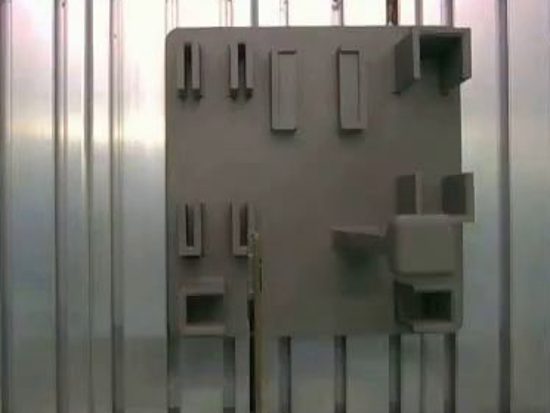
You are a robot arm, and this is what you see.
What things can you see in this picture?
I can see a grey panel with various raised slots and holders, a thin upright strip near its lower part, and a shiny ridged metallic surface behind it.
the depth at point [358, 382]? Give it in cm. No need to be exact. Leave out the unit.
42
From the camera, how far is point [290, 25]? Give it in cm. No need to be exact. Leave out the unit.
42
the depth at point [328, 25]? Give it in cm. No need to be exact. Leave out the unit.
42
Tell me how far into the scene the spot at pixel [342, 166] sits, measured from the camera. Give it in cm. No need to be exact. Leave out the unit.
42
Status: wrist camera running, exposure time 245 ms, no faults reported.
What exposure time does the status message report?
The status message reports an exposure time of 245 ms.
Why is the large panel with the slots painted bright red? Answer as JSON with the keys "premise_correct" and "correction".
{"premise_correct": false, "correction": "The large panel is grey, not bright red."}
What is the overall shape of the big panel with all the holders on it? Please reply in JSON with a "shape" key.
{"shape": "roughly square with rounded corners"}
